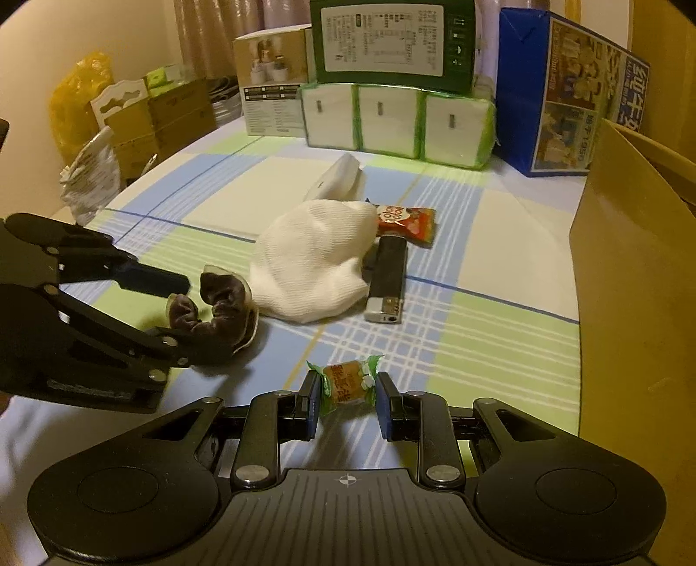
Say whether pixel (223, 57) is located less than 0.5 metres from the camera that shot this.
nope
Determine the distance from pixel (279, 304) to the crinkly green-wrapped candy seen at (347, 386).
9.2 centimetres
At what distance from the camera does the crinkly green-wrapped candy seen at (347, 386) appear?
14.3 centimetres
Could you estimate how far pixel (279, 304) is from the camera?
21.4 centimetres
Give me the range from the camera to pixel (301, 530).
4.3 centimetres
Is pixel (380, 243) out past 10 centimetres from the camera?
yep
